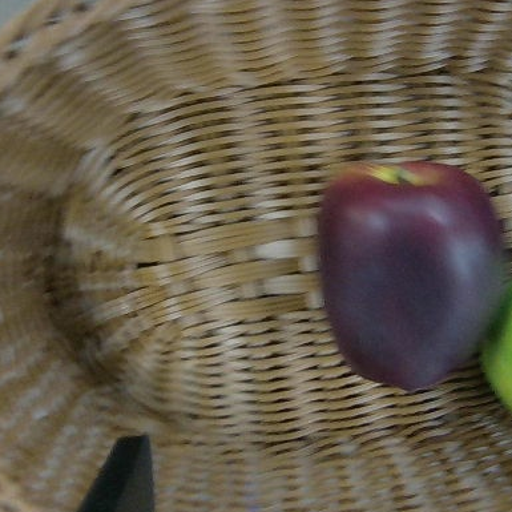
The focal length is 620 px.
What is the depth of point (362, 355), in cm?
25.0
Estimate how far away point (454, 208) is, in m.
0.231
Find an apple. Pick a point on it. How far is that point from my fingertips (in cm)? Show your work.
Where the fingertips would meet: pixel (335, 446), depth ~ 16.0 cm
Apple: pixel (434, 257), depth ~ 22.7 cm
Forward = object depth - fingertip depth = 22.7 - 16.0 = 6.7 cm
Right of the fingertips ~ 4.1 cm
Down from the fingertips ~ -4.5 cm
Distance = sqrt(forward**2 + right**2 + down**2) = sqrt(6.7**2 + 4.1**2 + (-4.5)**2) = 9.1 cm
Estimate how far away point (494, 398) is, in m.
0.292
